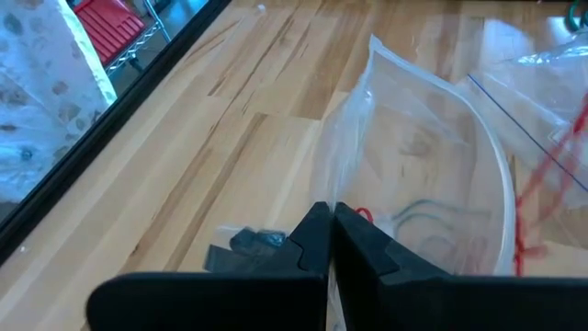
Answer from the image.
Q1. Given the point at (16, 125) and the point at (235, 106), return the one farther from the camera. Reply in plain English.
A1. Ranking the point at (16, 125) and the point at (235, 106) by depth, the farther comes out as the point at (16, 125).

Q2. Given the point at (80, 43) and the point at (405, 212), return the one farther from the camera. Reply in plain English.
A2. Ranking the point at (80, 43) and the point at (405, 212) by depth, the farther comes out as the point at (80, 43).

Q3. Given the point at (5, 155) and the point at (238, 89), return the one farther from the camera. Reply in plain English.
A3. Ranking the point at (5, 155) and the point at (238, 89) by depth, the farther comes out as the point at (5, 155).

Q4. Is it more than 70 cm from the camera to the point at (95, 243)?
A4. No

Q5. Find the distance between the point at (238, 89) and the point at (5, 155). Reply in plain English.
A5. The distance of the point at (238, 89) from the point at (5, 155) is about 100.1 cm.

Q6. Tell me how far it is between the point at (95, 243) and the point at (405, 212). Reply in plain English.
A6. A straight line from the point at (95, 243) to the point at (405, 212) would be 31.9 cm long.

